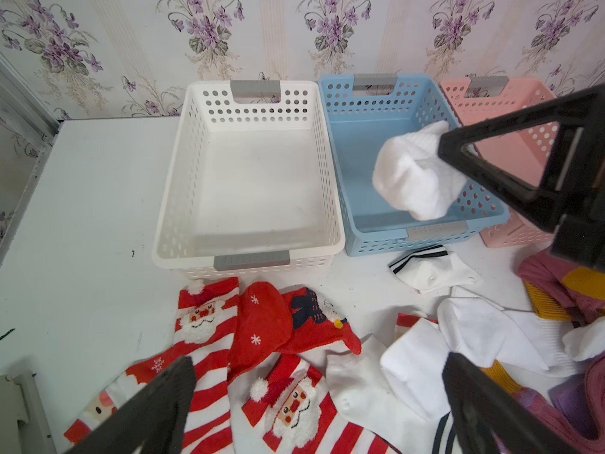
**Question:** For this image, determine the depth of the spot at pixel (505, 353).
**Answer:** 0.295 meters.

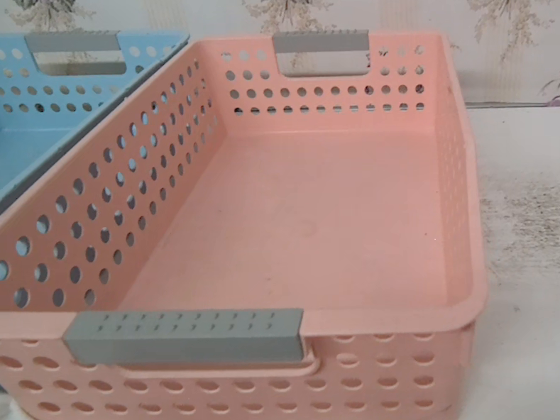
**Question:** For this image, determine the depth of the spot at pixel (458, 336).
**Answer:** 0.159 meters.

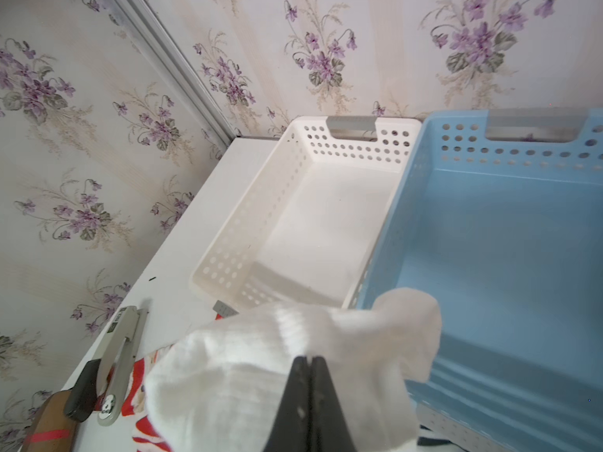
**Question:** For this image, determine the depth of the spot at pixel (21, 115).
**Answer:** 0.404 meters.

